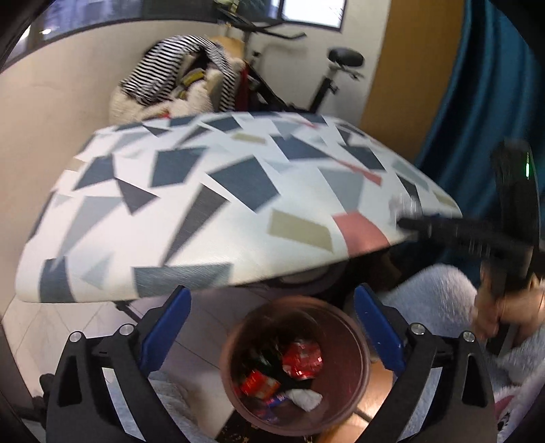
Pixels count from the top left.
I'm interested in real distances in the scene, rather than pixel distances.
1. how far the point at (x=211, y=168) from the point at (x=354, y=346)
429 millimetres
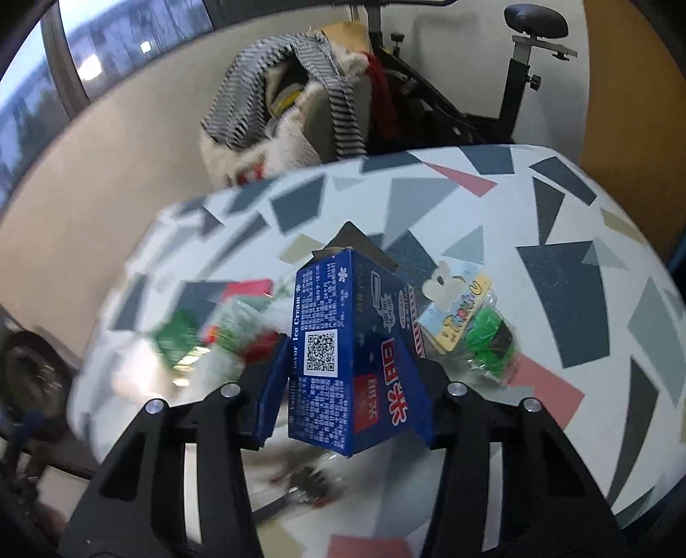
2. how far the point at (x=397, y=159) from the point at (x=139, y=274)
545 millimetres
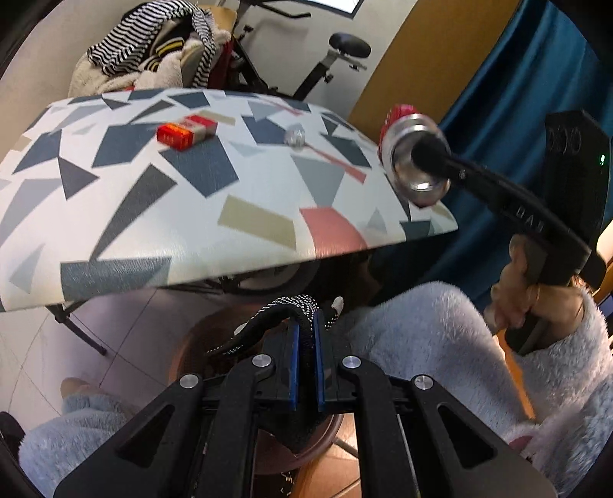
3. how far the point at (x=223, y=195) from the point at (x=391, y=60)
754 millimetres
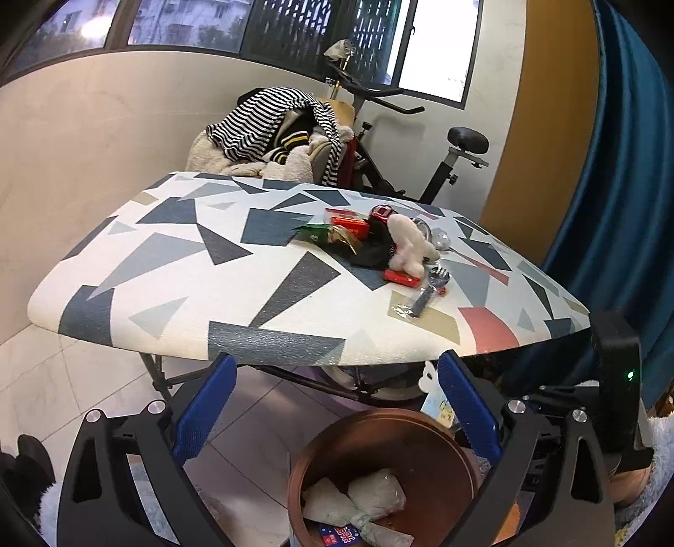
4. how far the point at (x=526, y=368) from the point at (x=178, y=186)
1133 millimetres
